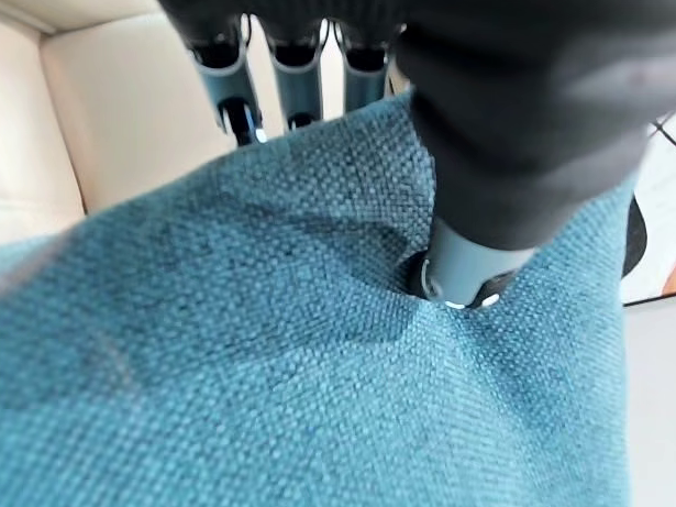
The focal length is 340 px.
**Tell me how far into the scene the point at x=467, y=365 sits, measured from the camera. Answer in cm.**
11.2

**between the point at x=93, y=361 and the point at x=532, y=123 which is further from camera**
point at x=93, y=361

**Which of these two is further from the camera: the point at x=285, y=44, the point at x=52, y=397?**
point at x=285, y=44

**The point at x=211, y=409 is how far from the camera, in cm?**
8.6

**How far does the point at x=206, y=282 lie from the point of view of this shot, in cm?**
9.1

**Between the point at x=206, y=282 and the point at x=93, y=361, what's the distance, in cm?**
3.1

